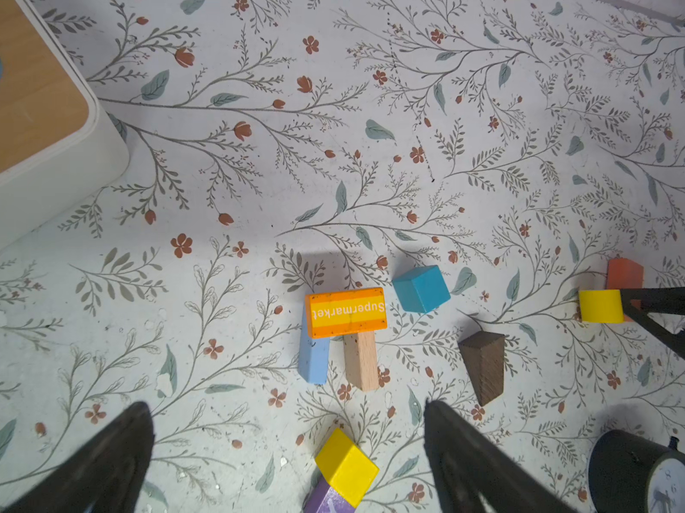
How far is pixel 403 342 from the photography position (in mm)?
276

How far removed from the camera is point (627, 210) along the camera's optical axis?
41.5 cm

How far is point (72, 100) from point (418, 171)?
27.8 centimetres

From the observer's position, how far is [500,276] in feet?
1.077

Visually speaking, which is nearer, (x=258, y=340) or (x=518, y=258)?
(x=258, y=340)

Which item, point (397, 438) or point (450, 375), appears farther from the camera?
point (450, 375)

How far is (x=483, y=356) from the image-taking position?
0.280m

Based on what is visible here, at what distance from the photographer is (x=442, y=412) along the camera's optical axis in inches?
3.69

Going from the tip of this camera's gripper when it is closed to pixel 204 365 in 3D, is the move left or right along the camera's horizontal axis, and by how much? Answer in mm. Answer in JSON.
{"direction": "left", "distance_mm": 89}

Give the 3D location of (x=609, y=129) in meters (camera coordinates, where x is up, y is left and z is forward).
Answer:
(0.147, -0.322, 0.421)

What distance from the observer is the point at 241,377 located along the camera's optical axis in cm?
21.6

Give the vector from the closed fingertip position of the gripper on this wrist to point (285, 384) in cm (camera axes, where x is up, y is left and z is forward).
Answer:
(-4.7, 3.0, 13.7)

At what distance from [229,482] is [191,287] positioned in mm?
140

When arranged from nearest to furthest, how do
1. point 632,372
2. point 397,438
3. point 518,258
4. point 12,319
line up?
point 12,319 < point 397,438 < point 518,258 < point 632,372

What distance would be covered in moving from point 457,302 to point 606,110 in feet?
1.058

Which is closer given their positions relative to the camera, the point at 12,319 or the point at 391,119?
the point at 12,319

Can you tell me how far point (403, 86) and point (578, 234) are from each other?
255 millimetres

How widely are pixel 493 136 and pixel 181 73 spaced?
1.053ft

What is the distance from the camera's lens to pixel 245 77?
0.242 meters

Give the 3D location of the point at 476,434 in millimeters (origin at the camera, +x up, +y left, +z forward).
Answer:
(-44, -34, 84)

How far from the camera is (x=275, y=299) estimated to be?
0.765 ft

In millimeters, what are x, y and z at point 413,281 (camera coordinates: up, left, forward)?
(-19, -55, 252)

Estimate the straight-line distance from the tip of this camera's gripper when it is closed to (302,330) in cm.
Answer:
14.4

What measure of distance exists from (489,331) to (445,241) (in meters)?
0.094

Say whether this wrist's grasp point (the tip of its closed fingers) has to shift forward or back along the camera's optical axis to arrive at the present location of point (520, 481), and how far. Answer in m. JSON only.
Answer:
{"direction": "back", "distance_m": 0.023}

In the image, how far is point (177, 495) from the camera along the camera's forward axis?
190 millimetres

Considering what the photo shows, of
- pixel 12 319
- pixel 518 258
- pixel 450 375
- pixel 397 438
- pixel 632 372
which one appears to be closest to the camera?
pixel 12 319
